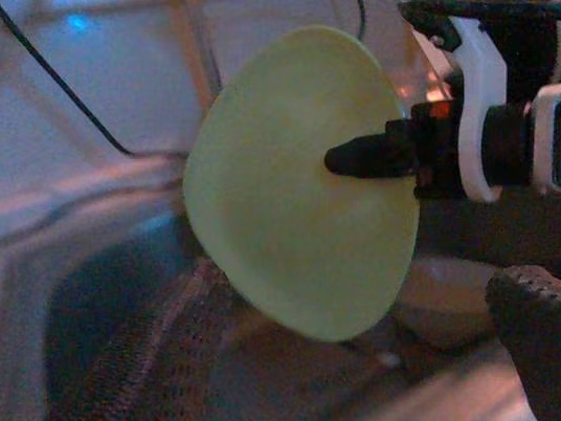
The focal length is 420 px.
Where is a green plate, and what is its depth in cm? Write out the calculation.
Pixel: (313, 243)
Opposite edges: (232, 81), (397, 292)
Size in pixels = √((397 − 232)² + (292 − 81)²) = 268 px
Actual size ≈ 20.0 cm
Distance from the camera = focal length × actual size ÷ size in pixels = 420 × 20.0 ÷ 268 = 31.3 cm
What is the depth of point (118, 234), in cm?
43.3
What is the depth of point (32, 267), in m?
0.40
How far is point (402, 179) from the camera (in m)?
0.27
